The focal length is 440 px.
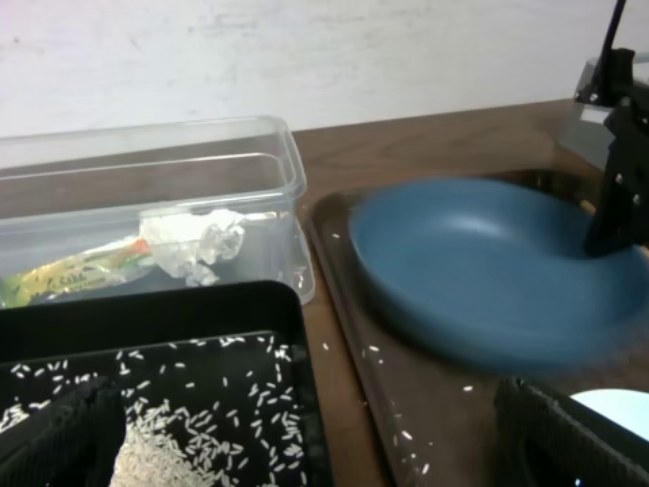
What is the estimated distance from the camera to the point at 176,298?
0.951ft

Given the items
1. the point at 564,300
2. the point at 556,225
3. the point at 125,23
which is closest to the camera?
the point at 564,300

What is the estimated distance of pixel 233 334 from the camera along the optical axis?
30.9 cm

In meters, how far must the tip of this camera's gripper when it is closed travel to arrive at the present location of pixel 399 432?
0.18

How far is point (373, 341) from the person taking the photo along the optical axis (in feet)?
1.01

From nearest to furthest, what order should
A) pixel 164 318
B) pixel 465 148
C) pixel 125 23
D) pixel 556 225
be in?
pixel 164 318 → pixel 556 225 → pixel 125 23 → pixel 465 148

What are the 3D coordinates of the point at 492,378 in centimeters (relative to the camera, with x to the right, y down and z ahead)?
(10.7, 8.6, 28.4)

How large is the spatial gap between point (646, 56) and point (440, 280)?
1.451 feet

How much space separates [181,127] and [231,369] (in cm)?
20.7

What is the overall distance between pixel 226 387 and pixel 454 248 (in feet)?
0.70

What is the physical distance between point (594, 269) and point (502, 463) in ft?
0.56

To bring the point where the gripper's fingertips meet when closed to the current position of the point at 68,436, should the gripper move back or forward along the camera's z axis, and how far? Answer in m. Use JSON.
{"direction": "back", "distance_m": 0.020}

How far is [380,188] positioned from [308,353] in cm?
24.3

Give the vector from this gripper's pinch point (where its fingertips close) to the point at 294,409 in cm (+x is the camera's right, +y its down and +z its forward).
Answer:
(-1.4, 6.6, 16.9)

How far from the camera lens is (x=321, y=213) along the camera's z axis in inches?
16.64

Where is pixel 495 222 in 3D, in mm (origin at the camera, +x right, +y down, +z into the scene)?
(146, -18, 380)

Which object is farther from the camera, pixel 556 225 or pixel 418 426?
pixel 556 225

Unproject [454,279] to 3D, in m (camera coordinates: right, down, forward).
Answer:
(0.100, 0.028, 0.343)

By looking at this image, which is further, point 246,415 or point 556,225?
point 556,225

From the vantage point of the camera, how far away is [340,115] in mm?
614

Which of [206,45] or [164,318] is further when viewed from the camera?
[206,45]

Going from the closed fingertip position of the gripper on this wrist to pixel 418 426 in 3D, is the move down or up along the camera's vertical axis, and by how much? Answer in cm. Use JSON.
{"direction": "down", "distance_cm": 7.3}

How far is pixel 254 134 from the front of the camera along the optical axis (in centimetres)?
37.8

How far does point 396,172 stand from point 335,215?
0.12m

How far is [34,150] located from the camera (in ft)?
1.16

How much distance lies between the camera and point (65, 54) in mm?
483

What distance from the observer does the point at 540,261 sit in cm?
35.3
